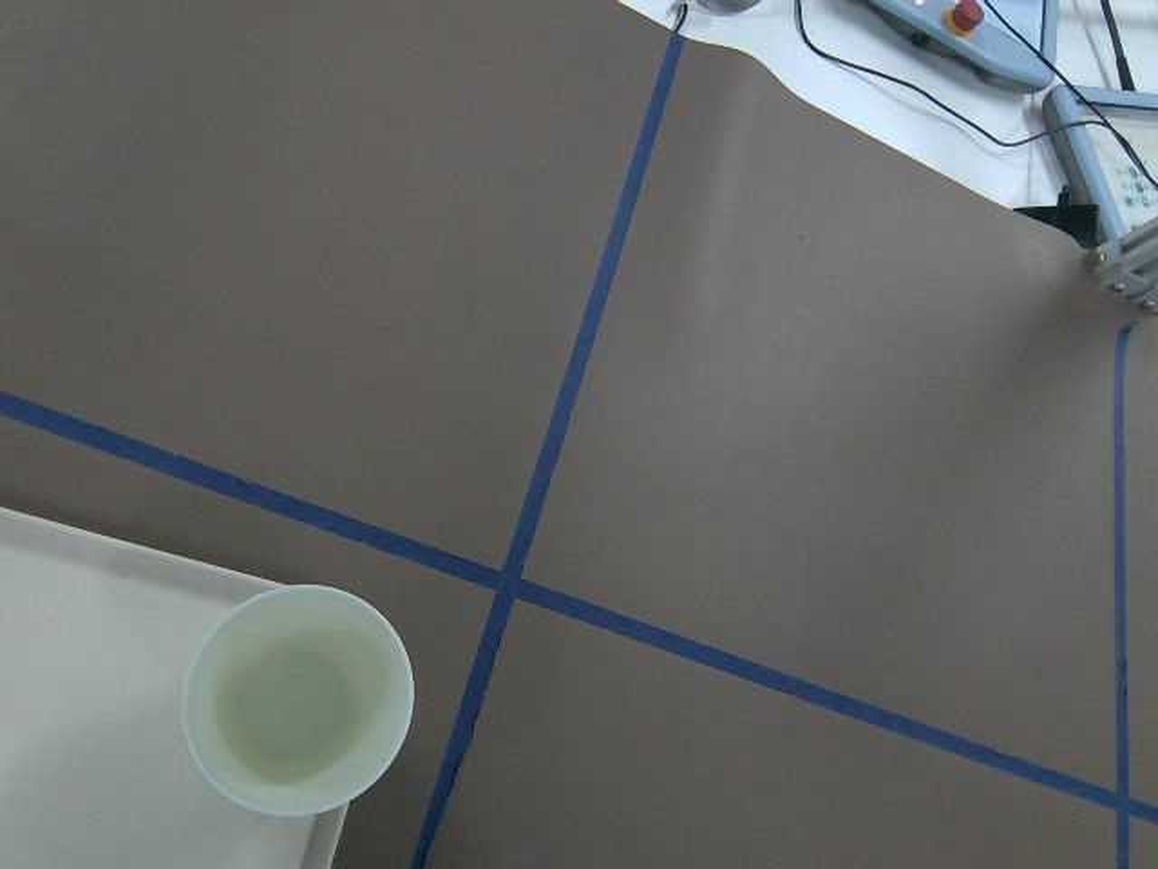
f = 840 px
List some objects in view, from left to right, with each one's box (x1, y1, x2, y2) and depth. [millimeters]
1. white tray: [0, 509, 346, 869], 345 mm
2. pale green cup: [183, 587, 414, 816], 362 mm

